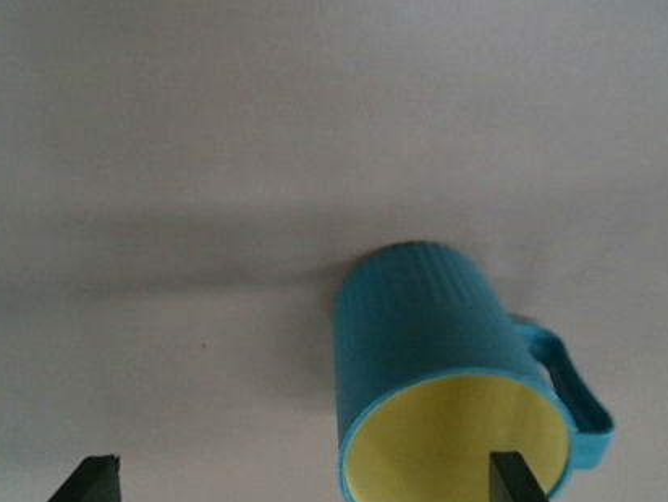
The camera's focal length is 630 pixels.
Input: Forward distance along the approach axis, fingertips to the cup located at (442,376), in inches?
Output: about 1.3 inches
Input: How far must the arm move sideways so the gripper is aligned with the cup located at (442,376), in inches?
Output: right by 1.6 inches
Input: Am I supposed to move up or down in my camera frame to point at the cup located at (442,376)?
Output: up
